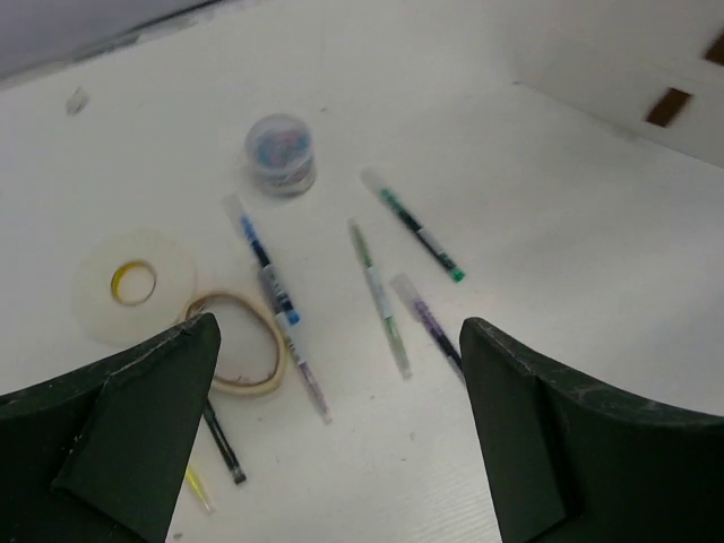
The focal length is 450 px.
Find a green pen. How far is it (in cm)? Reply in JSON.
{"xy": [373, 276], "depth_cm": 40.2}
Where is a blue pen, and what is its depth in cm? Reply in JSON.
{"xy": [232, 204], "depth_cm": 43.0}
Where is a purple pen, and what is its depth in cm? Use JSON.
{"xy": [401, 283], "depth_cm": 40.3}
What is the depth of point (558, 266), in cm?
40.7
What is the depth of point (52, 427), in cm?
7.0
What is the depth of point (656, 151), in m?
0.44
